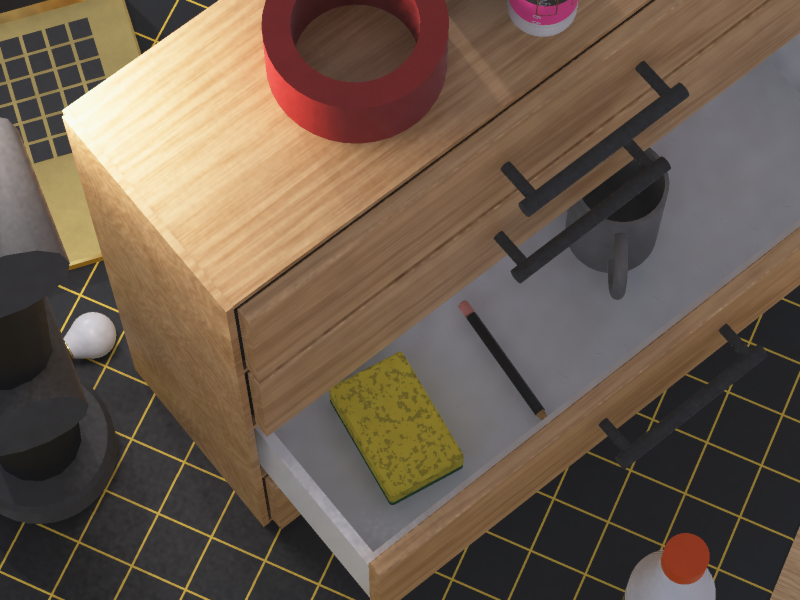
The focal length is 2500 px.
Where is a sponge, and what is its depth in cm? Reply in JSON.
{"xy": [396, 428], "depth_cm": 173.9}
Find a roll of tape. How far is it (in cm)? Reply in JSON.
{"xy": [355, 101], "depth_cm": 143.9}
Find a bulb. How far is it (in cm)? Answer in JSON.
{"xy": [90, 336], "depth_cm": 188.0}
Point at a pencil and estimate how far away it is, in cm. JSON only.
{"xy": [502, 359], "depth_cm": 177.5}
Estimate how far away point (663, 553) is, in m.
1.616
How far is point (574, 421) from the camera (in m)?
1.661
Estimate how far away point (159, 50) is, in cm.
150.5
